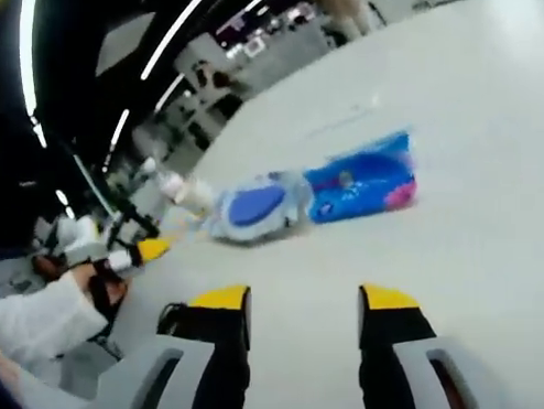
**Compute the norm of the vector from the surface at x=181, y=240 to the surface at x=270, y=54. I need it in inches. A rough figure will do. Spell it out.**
thirty-seven inches

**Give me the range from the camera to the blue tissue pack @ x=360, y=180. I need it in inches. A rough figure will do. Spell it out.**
ten inches

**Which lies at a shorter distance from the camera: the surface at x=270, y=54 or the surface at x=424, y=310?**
the surface at x=424, y=310

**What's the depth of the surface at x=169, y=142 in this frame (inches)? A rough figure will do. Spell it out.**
one hundred eighty inches

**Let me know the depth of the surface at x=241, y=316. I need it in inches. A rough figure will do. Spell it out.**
three inches

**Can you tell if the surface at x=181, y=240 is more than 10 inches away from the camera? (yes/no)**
yes

